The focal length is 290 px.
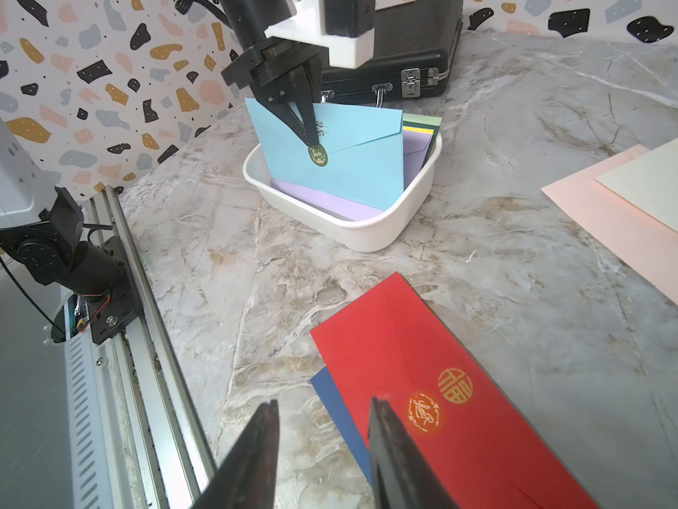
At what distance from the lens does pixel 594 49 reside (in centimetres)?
42.1

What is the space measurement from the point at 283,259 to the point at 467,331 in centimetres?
22.1

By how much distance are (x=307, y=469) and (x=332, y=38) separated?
1.069ft

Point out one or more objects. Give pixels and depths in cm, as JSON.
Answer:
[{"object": "light blue envelope", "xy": [354, 162], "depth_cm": 31.7}, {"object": "white storage box", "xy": [345, 233], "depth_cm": 29.8}, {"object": "black briefcase", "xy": [407, 57], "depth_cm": 42.7}, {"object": "red envelope", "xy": [451, 397], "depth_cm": 23.4}]

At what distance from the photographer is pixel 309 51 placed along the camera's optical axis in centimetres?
26.6

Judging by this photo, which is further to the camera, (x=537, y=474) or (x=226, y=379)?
(x=226, y=379)

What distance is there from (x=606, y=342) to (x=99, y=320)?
0.563 meters

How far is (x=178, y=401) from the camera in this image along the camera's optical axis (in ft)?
0.973

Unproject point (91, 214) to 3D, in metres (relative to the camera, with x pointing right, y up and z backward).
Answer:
(-0.524, 0.079, -0.572)

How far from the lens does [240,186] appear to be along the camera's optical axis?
0.479 m

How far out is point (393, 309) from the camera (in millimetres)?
285

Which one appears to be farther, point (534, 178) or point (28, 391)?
point (28, 391)

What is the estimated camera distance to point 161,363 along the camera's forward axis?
0.328m

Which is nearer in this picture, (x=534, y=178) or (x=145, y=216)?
(x=534, y=178)

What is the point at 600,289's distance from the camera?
0.253m

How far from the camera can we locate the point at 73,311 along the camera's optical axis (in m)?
0.413

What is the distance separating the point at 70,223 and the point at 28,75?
36.5 cm

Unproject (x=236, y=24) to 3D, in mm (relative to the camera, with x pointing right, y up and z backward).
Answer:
(-95, 197, -256)
